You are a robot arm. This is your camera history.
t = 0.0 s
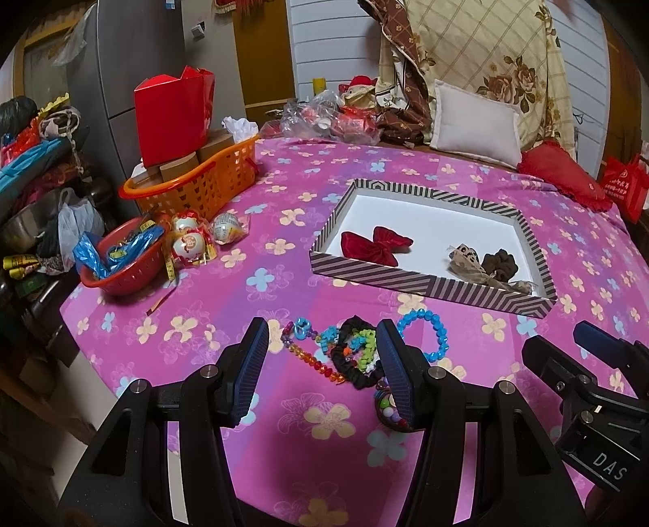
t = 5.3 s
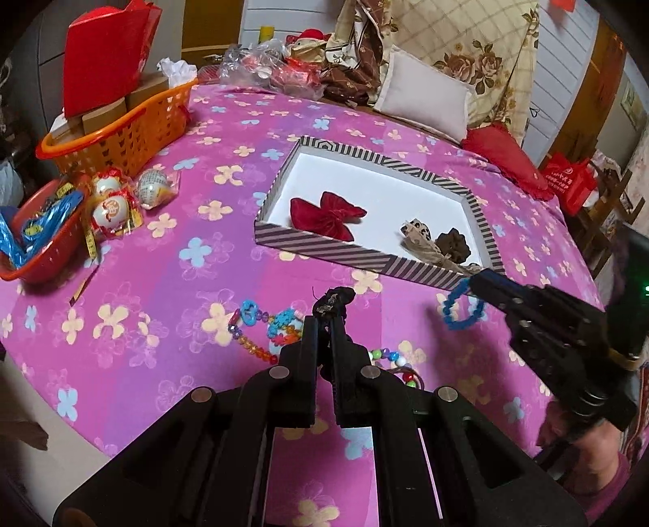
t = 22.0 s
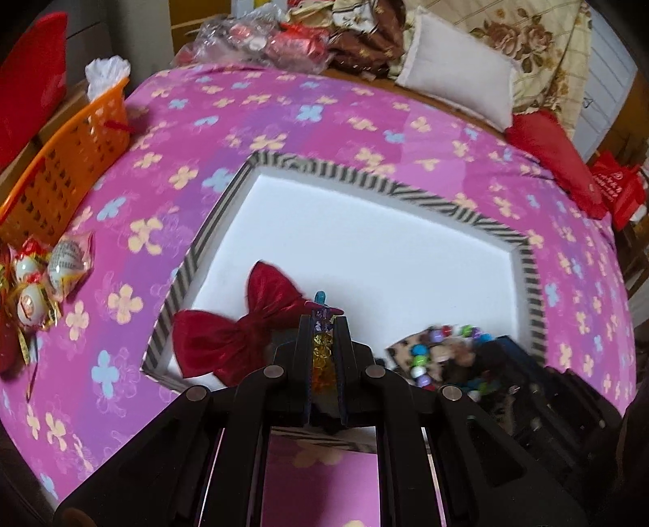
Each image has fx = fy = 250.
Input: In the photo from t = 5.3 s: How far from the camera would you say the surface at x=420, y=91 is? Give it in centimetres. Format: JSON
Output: {"value_cm": 75.2}
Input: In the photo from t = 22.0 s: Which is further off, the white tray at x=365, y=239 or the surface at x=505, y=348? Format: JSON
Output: {"value": "white tray at x=365, y=239"}
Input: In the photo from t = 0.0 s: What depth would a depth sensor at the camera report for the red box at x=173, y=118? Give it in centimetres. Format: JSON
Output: {"value_cm": 32.2}
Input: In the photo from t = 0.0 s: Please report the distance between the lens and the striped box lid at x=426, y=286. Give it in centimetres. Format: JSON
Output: {"value_cm": 26.4}
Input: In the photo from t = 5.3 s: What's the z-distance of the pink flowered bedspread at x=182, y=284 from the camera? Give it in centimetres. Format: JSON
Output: {"value_cm": 22.5}
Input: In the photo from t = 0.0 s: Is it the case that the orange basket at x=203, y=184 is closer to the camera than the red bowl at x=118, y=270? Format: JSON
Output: {"value": false}
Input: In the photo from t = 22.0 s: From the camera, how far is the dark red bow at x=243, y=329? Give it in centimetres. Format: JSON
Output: {"value_cm": 16.0}
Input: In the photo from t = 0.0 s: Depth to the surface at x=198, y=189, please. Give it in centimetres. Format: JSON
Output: {"value_cm": 39.1}
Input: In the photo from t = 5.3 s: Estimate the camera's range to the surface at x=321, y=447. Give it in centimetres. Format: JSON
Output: {"value_cm": 16.2}
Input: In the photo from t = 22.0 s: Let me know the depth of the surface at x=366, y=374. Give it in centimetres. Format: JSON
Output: {"value_cm": 7.7}
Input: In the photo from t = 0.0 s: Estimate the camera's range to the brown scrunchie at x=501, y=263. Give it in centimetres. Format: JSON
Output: {"value_cm": 25.6}
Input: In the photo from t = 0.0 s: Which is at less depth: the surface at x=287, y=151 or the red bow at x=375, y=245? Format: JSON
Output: {"value": "red bow at x=375, y=245"}
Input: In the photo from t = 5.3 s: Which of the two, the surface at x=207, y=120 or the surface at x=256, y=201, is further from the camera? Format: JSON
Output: {"value": "surface at x=207, y=120"}
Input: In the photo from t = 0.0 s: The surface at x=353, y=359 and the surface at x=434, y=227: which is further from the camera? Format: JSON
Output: {"value": "surface at x=434, y=227"}
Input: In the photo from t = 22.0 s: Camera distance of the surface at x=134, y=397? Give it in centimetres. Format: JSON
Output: {"value_cm": 14.0}
